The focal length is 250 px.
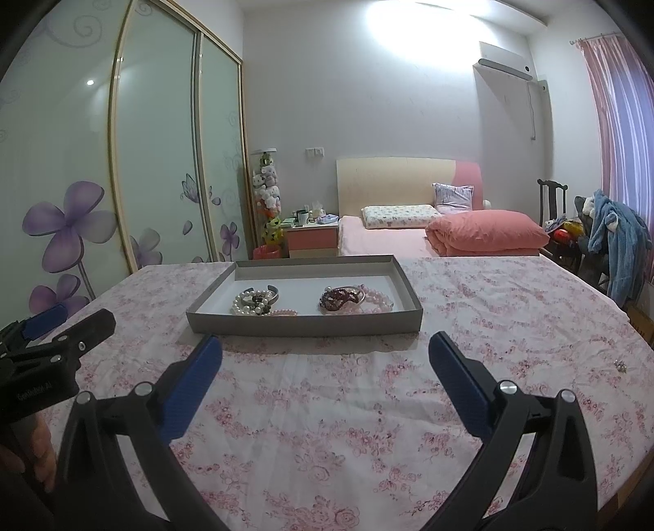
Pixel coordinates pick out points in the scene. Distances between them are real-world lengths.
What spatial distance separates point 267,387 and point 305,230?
1.964m

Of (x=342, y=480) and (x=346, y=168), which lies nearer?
(x=342, y=480)

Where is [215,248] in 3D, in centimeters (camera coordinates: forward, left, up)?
(171.2, 80.5, 13.1)

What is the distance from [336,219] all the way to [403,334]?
6.606ft

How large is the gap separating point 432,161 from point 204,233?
2.082 m

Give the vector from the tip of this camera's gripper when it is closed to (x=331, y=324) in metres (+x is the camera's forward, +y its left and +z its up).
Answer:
(0.175, -0.006, -0.035)

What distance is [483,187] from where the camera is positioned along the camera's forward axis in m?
2.177

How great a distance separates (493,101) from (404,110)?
1.131 m

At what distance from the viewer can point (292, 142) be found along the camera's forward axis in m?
2.192

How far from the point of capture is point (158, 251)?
113.9cm

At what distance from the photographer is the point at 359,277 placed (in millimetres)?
472

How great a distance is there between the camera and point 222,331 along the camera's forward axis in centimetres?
32.1

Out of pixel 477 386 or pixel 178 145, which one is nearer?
pixel 477 386

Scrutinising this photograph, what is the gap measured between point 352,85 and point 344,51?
424 mm

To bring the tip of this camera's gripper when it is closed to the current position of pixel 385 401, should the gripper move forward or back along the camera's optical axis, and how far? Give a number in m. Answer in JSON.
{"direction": "forward", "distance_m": 0.081}

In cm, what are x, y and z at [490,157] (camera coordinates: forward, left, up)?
(205.9, -174.1, 115.1)

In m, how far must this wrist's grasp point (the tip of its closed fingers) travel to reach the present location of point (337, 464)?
0.121

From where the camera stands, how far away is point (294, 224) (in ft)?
7.315

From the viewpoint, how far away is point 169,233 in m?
1.229

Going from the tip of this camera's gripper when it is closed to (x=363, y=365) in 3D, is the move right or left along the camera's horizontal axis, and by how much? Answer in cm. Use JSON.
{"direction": "right", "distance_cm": 4.1}

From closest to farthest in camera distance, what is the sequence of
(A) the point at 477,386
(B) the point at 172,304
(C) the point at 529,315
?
(A) the point at 477,386 < (C) the point at 529,315 < (B) the point at 172,304

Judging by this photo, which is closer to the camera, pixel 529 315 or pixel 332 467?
pixel 332 467

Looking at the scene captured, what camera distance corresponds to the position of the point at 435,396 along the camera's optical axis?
0.674 ft

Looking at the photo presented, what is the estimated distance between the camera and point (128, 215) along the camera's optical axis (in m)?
0.888

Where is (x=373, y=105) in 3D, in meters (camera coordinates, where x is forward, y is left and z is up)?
(2.007, -0.453, 1.537)

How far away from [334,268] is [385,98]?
7.414ft

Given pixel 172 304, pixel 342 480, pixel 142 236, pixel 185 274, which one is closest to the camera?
pixel 342 480
